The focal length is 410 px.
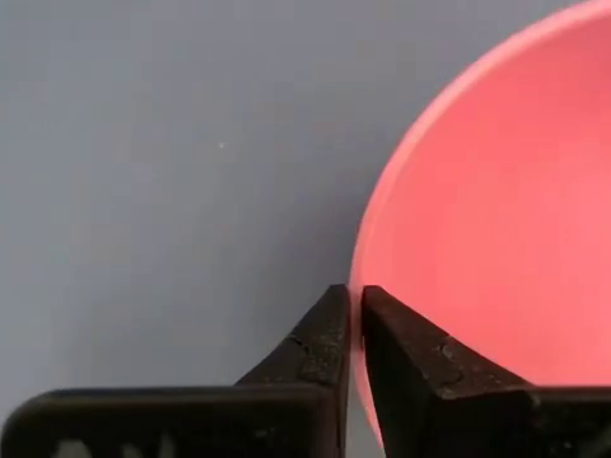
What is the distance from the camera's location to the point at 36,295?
13.6cm

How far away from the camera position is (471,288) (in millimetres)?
118

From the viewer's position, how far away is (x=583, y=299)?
125mm

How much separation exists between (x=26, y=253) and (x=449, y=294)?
13.5cm

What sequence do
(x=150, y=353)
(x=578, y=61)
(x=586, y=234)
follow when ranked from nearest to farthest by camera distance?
(x=578, y=61), (x=586, y=234), (x=150, y=353)

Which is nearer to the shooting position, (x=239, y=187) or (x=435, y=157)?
(x=435, y=157)

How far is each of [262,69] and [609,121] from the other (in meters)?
0.12

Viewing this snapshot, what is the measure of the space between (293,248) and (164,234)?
0.155 feet

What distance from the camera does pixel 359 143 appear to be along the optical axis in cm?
17.0

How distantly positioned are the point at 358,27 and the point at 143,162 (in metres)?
0.10

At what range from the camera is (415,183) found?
105 millimetres

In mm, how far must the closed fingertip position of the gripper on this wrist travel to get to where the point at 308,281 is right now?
52

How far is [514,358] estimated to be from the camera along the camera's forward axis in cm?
12.3

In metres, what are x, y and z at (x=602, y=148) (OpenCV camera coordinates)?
(0.086, -0.023, 0.115)

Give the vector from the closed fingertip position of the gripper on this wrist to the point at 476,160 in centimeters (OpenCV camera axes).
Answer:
(3.3, -3.8, 0.0)

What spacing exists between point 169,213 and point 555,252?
5.05 inches

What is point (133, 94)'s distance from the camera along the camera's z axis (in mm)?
147

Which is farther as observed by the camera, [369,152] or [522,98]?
[369,152]

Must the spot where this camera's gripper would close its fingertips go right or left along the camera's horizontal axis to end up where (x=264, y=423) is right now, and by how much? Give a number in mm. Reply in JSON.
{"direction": "left", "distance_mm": 17}

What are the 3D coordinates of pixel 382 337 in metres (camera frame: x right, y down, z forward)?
(0.015, 0.021, 0.080)

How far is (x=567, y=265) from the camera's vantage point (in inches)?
4.86

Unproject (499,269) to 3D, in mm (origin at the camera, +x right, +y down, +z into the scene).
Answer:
(58, 12, 120)

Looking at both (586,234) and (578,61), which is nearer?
(578,61)

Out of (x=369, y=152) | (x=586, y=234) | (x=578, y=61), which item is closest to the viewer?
(x=578, y=61)

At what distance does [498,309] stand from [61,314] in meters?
0.14

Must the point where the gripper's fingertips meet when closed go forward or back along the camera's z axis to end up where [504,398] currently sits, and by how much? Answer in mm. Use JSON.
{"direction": "back", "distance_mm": 71}

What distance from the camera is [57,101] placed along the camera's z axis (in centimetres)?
14.1
